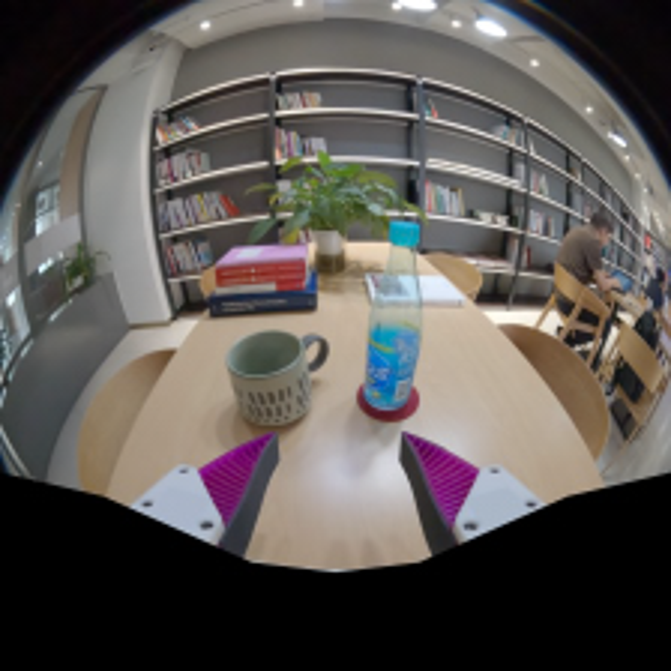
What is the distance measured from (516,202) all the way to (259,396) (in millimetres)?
2764

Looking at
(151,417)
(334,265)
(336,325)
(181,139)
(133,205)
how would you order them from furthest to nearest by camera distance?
1. (133,205)
2. (181,139)
3. (334,265)
4. (336,325)
5. (151,417)

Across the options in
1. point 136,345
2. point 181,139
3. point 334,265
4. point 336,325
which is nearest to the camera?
point 336,325

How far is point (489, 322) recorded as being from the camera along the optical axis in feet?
1.721

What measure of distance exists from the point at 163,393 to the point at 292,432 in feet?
0.764

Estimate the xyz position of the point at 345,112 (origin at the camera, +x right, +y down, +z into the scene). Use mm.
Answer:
(65, -1550, 1318)

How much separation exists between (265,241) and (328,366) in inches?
75.77

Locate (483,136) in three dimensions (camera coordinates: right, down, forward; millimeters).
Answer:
(1151, -1551, 1316)

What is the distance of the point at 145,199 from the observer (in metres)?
1.450

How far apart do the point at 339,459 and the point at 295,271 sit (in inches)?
15.48

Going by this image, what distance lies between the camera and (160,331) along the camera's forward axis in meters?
1.970

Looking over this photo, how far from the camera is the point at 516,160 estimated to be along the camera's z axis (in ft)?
5.156

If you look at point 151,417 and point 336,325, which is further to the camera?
point 336,325

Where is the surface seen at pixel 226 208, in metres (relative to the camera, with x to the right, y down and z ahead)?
(-0.866, -0.990, 1.749)

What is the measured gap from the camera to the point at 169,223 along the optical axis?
1.779 meters

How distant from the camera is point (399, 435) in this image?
0.978ft

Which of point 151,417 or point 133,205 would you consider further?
point 133,205

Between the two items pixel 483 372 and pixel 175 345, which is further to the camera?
pixel 175 345

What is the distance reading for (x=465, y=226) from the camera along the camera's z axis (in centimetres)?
205.0

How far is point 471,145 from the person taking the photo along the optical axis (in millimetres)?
1599

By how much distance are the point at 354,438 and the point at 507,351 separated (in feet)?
1.142

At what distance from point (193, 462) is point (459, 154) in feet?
8.350

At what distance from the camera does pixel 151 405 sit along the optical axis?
0.324m
